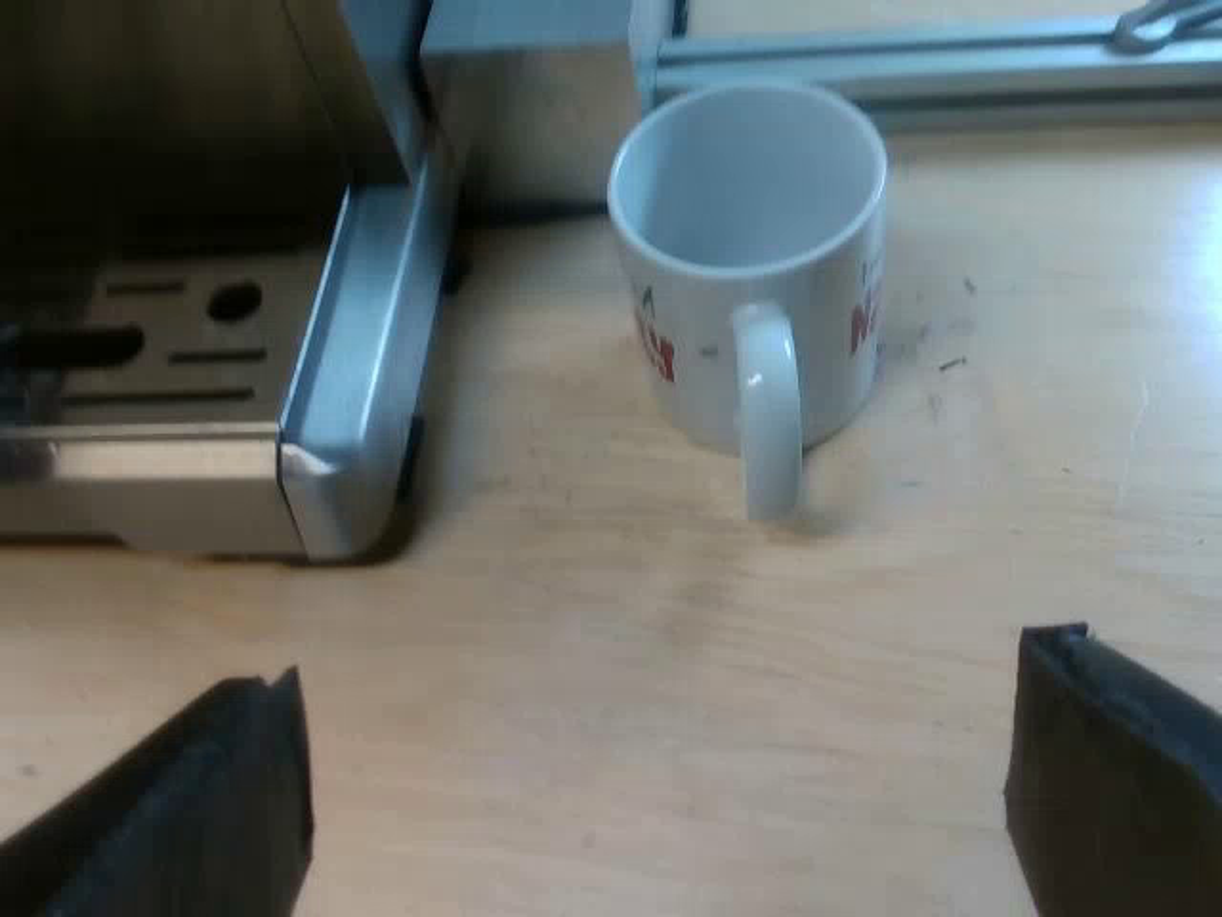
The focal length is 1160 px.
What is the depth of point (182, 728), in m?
0.09
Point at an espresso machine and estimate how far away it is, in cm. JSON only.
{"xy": [363, 363], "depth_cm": 38.3}
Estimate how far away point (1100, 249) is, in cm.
43.3
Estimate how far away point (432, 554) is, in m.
0.40
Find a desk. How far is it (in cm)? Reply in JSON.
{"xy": [629, 650], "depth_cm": 37.2}
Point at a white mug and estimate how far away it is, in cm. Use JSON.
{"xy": [749, 211], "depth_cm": 40.2}
